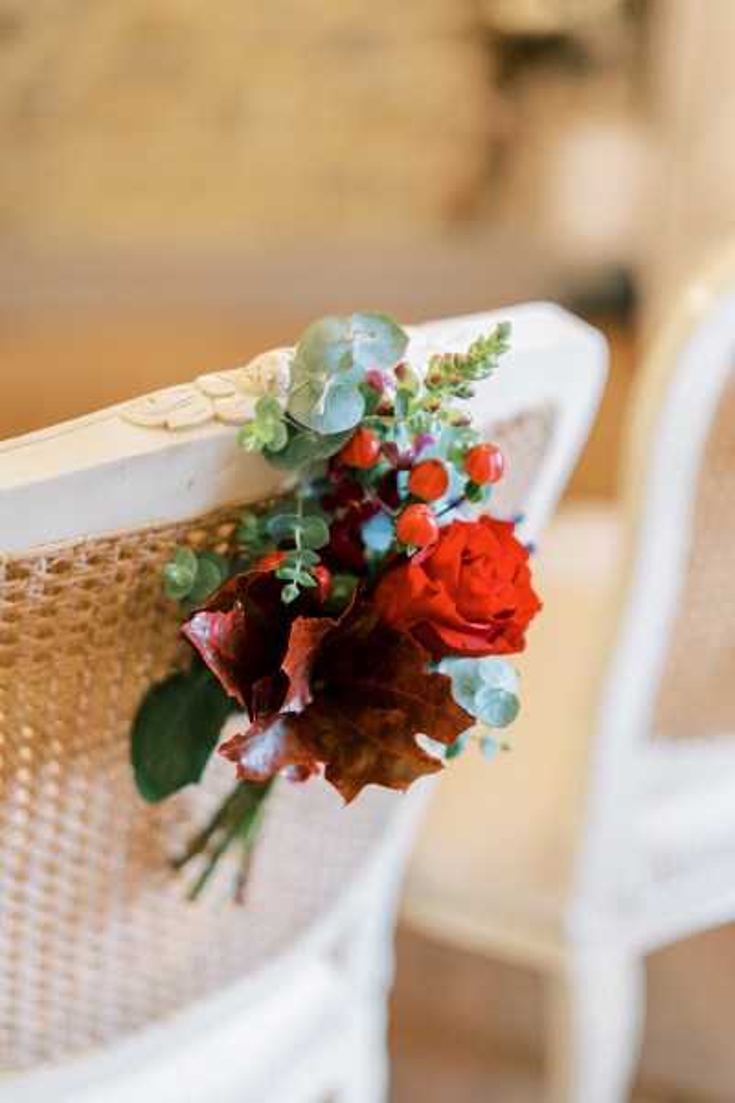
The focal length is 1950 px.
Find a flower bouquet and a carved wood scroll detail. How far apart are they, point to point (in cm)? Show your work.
Flower bouquet: pixel (342, 589), depth ≈ 88.8 cm
Carved wood scroll detail: pixel (214, 396), depth ≈ 84.8 cm
Difference in the image plane ≈ 10.1 cm
Depth difference = 88.8 - 84.8 = 4.0 cm
Distance = √(difference in the image plane² + depth difference²) = √(10.1² + 4.0²) = 10.9 cm
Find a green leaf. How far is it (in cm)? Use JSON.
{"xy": [177, 730], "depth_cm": 93.7}
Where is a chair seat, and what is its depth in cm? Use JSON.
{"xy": [531, 784], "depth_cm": 138.6}
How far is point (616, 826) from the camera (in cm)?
129.9
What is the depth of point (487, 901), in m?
1.348
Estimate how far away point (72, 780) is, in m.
0.969
